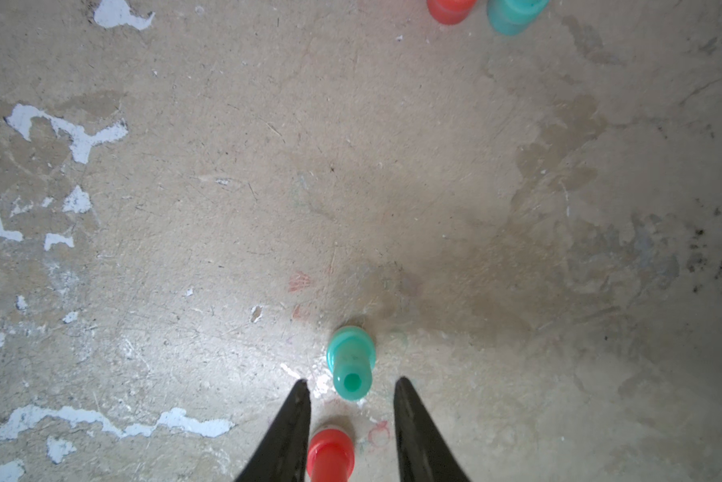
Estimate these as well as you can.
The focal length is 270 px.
1. How far are the fingers' ends from the teal stamp @ <350, 362> in mm? Answer in JSON.
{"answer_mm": 25}
2. Would you say the red stamp @ <330, 455> is left or right of the gripper? Answer in JSON.
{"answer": "left"}
3. In the gripper's frame of reference, is the red stamp @ <330, 455> up or down from the jaws' axis, and how much in mm? Answer in JSON. Use signs: + is down.
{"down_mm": 63}
4. Along the approach direction, how far must the gripper still advance to reach the red stamp @ <330, 455> in mm? Answer in JSON.
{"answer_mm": 14}
